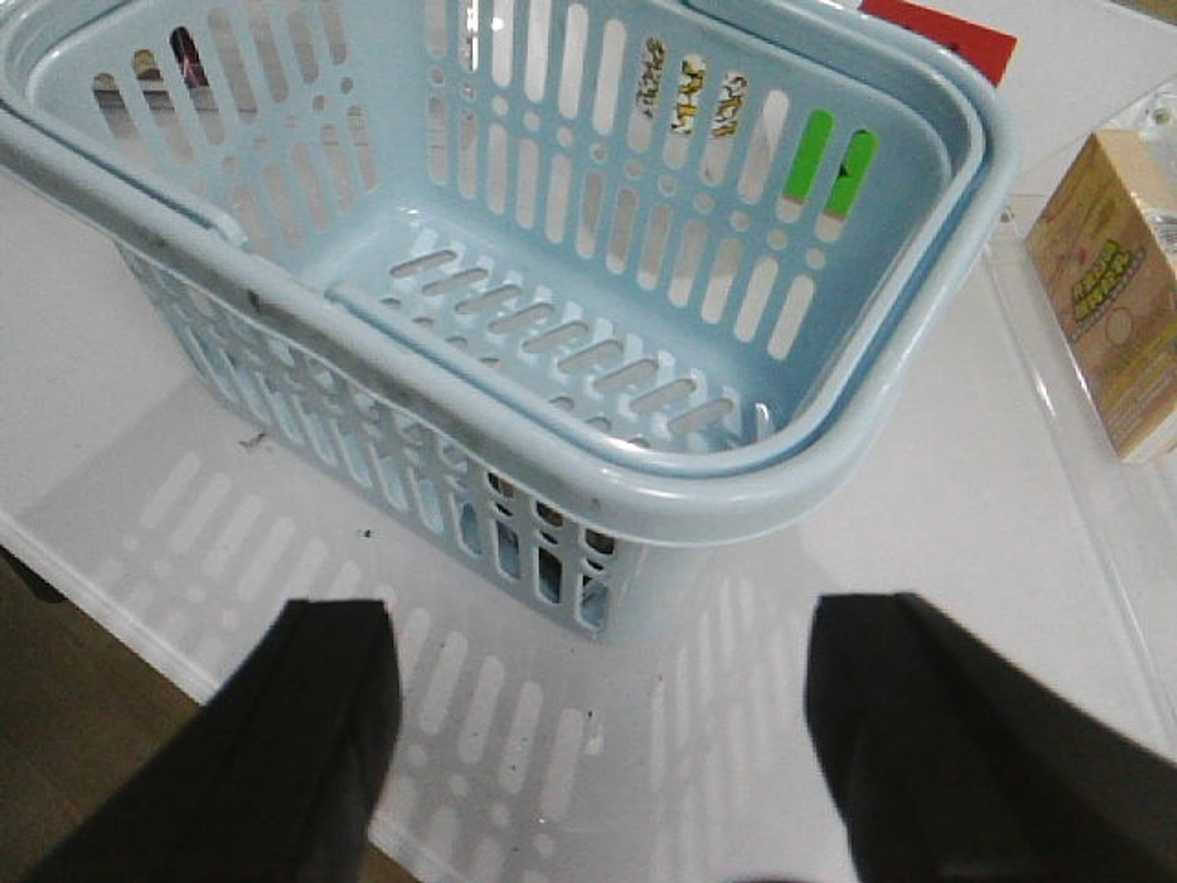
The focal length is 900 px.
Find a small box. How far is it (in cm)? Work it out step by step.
Position in the image: (1100, 243)
Edges: (1101, 131), (1101, 416)
Span in the image = 416 - 131 = 285 px
Actual span: about 14.8 cm
Depth = focal length * actual span / span in the image = 900 * 14.8 / 285 = 46.7 cm
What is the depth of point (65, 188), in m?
0.273
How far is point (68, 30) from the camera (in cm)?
31.1
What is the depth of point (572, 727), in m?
0.368
